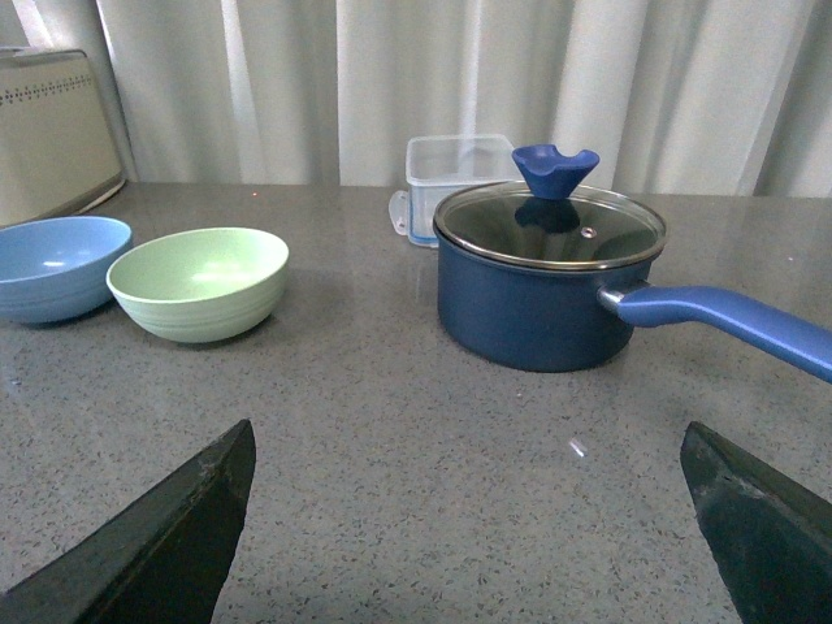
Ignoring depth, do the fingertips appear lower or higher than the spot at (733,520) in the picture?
Higher.
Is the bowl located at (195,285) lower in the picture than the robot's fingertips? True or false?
False.
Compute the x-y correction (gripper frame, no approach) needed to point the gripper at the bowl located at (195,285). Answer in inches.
left by 8.2 / down by 5.4
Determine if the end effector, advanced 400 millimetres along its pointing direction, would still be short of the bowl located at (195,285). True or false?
False.
